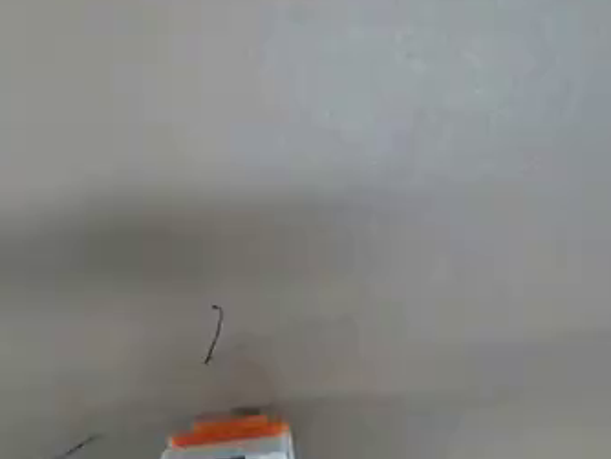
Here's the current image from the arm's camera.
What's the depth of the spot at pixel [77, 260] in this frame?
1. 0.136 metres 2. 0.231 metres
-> 2
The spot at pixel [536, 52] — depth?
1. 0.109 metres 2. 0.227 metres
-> 2
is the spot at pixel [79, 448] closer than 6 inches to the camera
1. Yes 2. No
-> 2
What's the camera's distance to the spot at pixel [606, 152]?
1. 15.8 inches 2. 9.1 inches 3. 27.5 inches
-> 2
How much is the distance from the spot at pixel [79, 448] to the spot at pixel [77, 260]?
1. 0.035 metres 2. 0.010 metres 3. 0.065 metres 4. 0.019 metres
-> 3
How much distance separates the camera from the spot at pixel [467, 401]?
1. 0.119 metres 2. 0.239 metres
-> 2
